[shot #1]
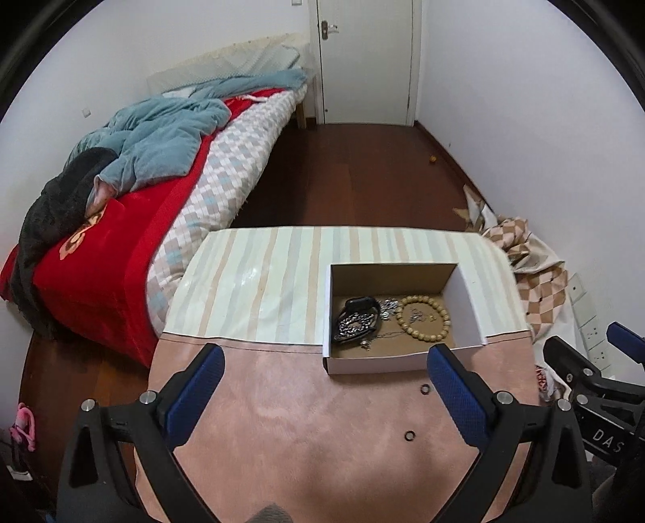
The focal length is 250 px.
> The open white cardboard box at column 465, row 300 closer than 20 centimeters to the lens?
No
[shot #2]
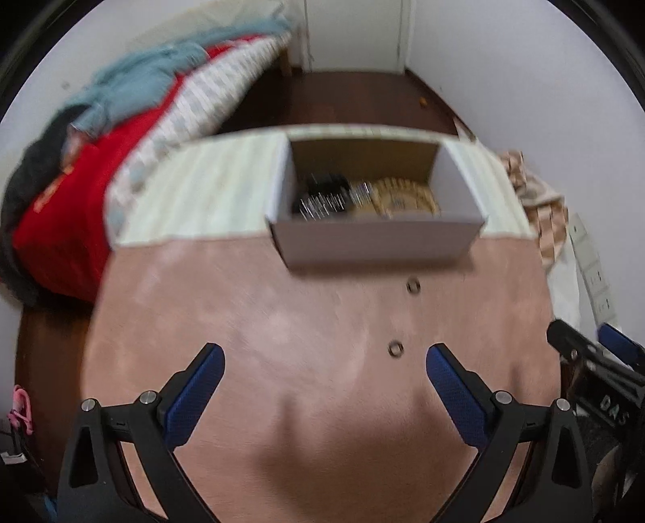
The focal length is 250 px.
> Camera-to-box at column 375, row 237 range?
19.2 centimeters
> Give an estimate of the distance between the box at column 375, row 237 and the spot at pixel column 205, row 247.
18.0 centimeters
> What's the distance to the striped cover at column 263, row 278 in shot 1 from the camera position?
37.4 centimeters
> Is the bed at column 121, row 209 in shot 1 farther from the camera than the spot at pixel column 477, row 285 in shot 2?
Yes
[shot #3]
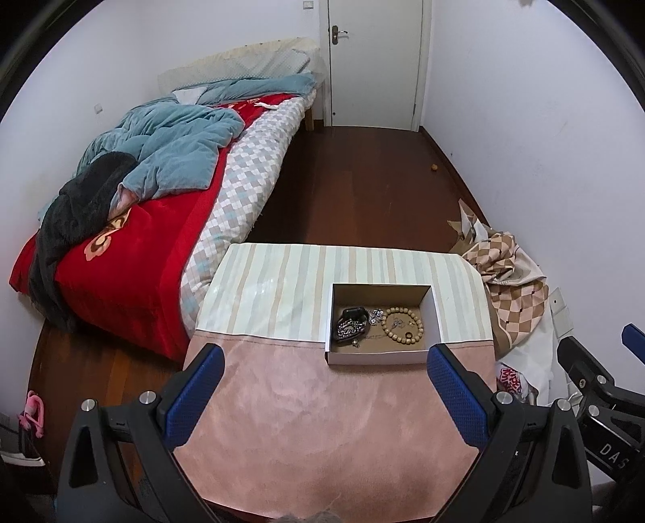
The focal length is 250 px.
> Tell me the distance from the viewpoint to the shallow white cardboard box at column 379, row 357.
34.3 centimeters
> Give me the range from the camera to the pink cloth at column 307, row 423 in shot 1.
24.5 centimeters
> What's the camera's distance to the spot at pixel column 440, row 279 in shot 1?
31.6 centimeters
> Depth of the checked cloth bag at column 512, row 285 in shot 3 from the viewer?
70.0 centimeters
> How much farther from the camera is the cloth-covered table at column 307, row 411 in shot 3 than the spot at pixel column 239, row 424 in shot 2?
17.5 centimeters
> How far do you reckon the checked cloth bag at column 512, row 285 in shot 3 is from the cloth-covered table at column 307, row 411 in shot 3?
80.7 centimeters
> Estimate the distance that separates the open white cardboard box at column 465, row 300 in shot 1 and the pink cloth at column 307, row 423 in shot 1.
23.9 centimeters
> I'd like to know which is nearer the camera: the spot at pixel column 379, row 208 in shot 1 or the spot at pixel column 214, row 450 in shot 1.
The spot at pixel column 214, row 450 in shot 1
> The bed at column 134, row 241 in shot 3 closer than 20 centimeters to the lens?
No
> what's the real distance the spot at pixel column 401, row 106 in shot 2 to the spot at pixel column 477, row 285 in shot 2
152.3 centimeters
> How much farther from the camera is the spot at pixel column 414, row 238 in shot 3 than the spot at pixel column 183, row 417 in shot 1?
109.8 centimeters
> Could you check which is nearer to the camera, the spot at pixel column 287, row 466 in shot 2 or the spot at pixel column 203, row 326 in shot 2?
The spot at pixel column 287, row 466 in shot 2
